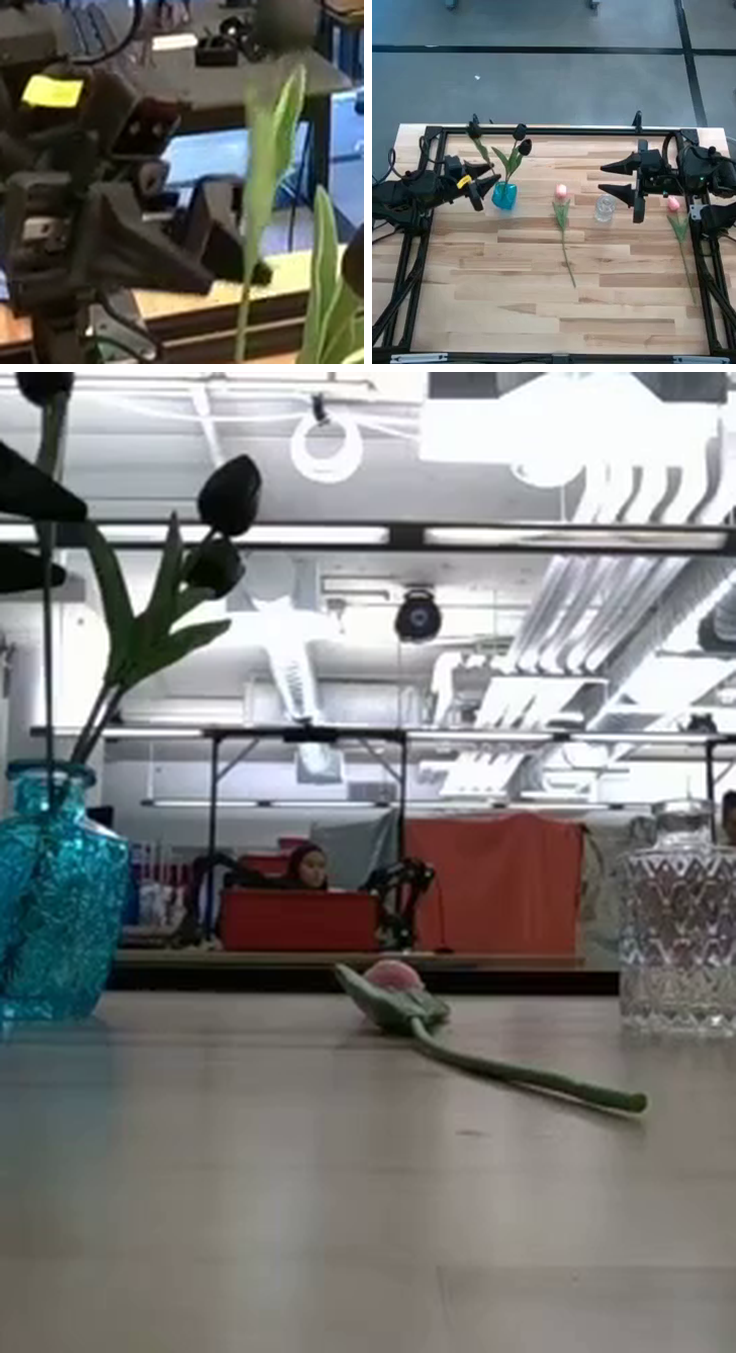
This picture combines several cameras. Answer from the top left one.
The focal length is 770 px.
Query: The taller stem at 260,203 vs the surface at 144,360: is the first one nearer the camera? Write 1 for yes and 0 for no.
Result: 1
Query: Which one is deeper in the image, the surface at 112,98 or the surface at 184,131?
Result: surface at 184,131
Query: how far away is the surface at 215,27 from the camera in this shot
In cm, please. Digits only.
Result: 135.3
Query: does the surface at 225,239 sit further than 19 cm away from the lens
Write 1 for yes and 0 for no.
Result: 1
